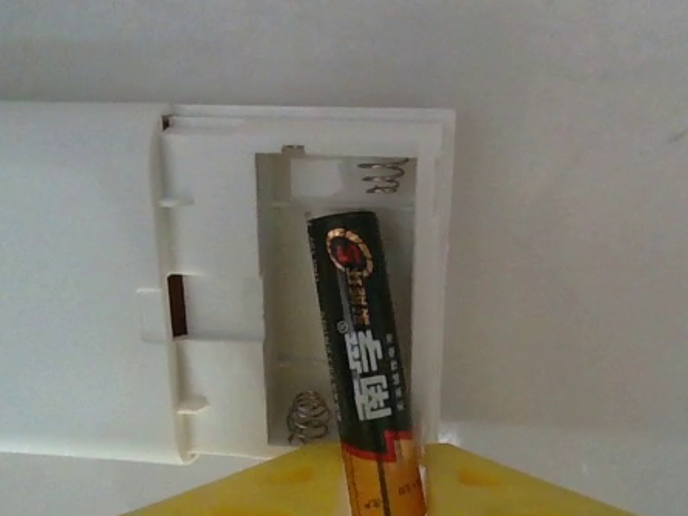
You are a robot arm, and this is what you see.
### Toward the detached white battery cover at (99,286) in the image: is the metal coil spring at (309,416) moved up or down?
up

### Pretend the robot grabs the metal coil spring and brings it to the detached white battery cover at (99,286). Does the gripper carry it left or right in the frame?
left

